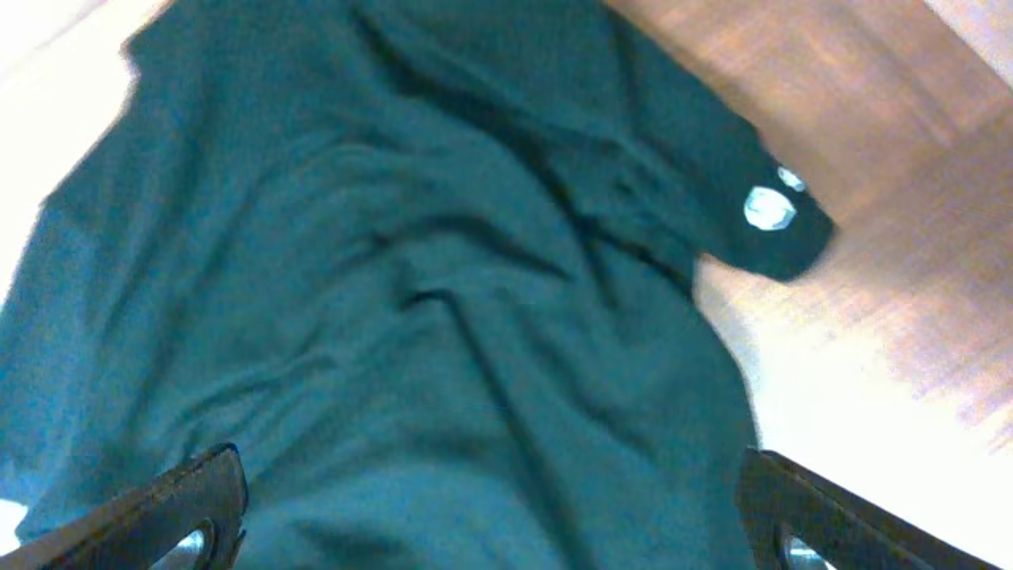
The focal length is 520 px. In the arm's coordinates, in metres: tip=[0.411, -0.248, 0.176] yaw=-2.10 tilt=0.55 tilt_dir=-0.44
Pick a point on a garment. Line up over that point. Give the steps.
Garment: pixel (388, 214)
Where the gripper would land: (522, 390)
Offset right in the picture ≈ -0.075 m
Offset up in the picture ≈ 0.098 m
Picture right, in the arm's axes = (cos(yaw), sin(yaw)) = (cos(-2.10), sin(-2.10)) = (-0.505, -0.863)
Picture up, in the arm's axes = (-sin(yaw), cos(yaw)) = (0.863, -0.505)
Move = offset right × picture right + offset up × picture up = -0.075 × (-0.505, -0.863) + 0.098 × (0.863, -0.505) = (0.122, 0.015) m
Target = tip + move = (0.411, -0.248) + (0.122, 0.015) = (0.533, -0.233) m
Length of the move = √(0.122² + 0.015²) = 0.123 m
Already lined up (within 0.02 m)? 0.123 ≥ 0.02, so no
